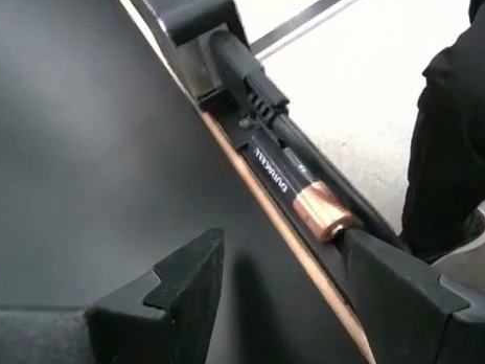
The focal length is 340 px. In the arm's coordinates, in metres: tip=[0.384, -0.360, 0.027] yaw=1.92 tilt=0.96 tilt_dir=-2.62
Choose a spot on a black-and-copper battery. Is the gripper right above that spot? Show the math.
Black-and-copper battery: at (296, 190)
Spot straight below the gripper: (294, 264)
Error right in the image ~ 0.005 m
Error up in the image ~ 0.017 m
Image right, in the arm's axes = (cos(yaw), sin(yaw)) = (cos(1.92), sin(1.92)) = (-0.342, 0.940)
Image up, in the arm's axes = (-sin(yaw), cos(yaw)) = (-0.940, -0.342)
Move = error right * image right + error up * image up = 0.005 * (-0.342, 0.940) + 0.017 * (-0.940, -0.342) = (-0.018, -0.001) m
Target = tip + move = (0.384, -0.360) + (-0.018, -0.001) = (0.366, -0.361) m
Distance to move = sqrt((-0.018)**2 + (-0.001)**2) = 0.018 m
Lined up (within 0.02 m)? 0.018 < 0.02, so yes
